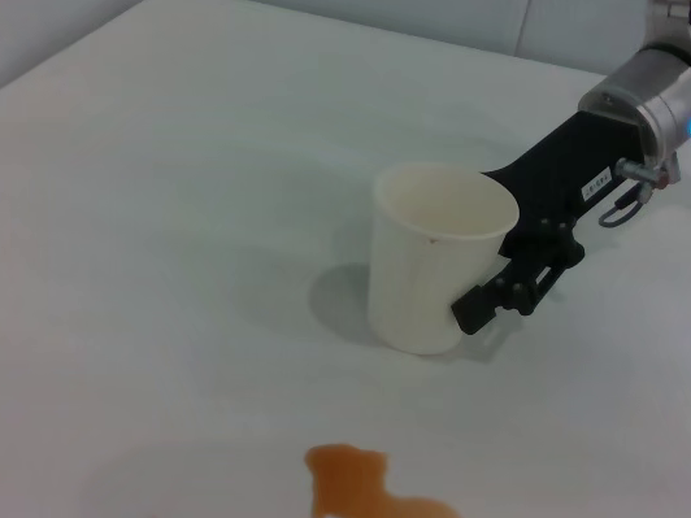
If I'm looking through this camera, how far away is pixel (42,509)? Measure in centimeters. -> 30.5 cm
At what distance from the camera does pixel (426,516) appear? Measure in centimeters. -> 33.3 cm
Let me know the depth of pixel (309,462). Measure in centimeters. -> 34.5 cm
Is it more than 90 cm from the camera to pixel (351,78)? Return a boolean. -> false
